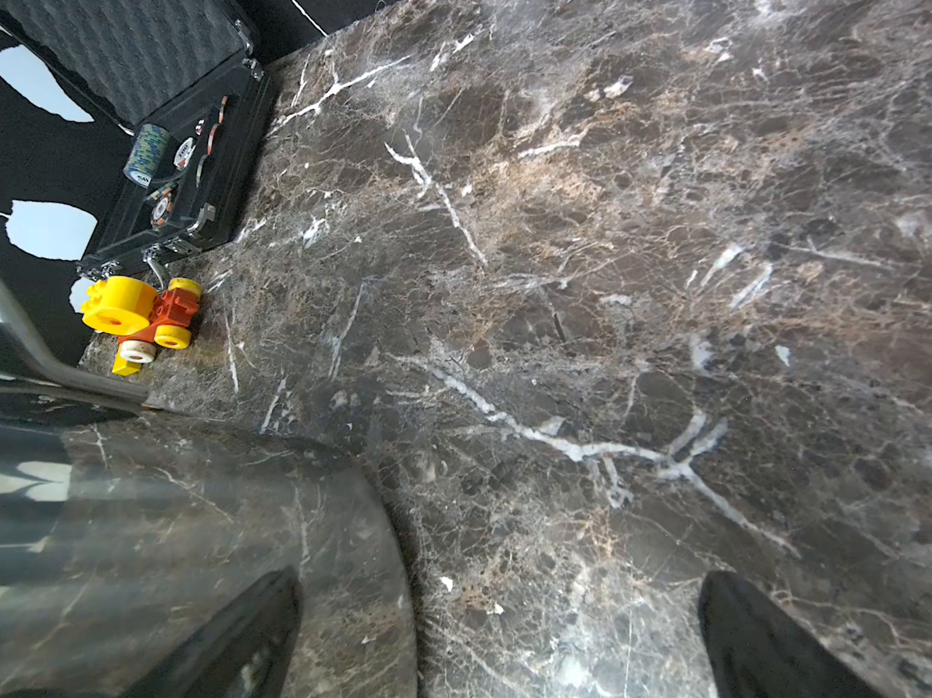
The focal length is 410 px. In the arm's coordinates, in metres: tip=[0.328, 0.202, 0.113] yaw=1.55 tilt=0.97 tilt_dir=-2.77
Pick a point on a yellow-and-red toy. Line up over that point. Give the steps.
Yellow-and-red toy: pixel (128, 309)
Going straight down, the gripper lands at: (612, 566)
Offset right in the image ≈ -0.399 m
Offset up in the image ≈ 0.185 m
Image right, in the arm's axes = (cos(yaw), sin(yaw)) = (cos(1.55), sin(1.55)) = (0.021, 1.000)
Image up, in the arm's axes = (-sin(yaw), cos(yaw)) = (-1.000, 0.021)
Move = offset right * image right + offset up * image up = -0.399 * (0.021, 1.000) + 0.185 * (-1.000, 0.021) = (-0.193, -0.395) m
Target = tip + move = (0.328, 0.202) + (-0.193, -0.395) = (0.135, -0.193) m
Length of the move = sqrt((-0.193)^2 + (-0.395)^2) = 0.440 m
Already lined up (within 0.02 m)? 0.440 >= 0.02, so no
